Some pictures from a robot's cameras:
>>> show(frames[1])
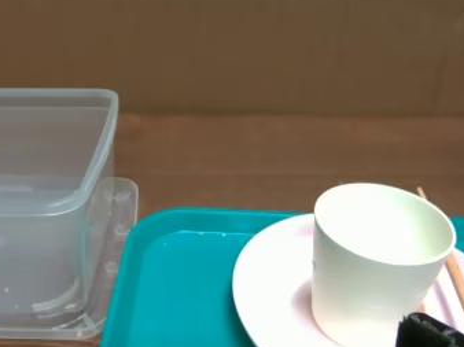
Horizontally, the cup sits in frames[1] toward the right.
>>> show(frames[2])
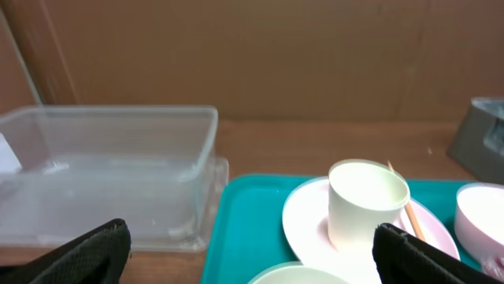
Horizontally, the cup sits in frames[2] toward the right.
